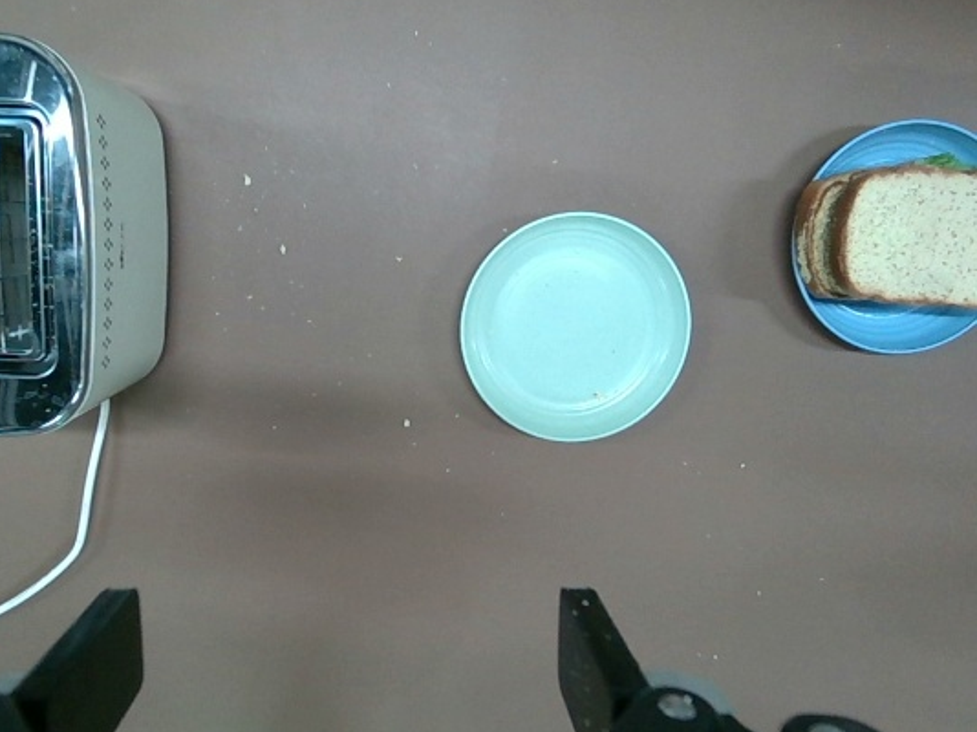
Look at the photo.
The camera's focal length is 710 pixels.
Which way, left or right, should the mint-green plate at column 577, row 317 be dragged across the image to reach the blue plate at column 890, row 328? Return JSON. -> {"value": "right"}
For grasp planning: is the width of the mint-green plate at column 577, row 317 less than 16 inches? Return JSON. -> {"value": true}
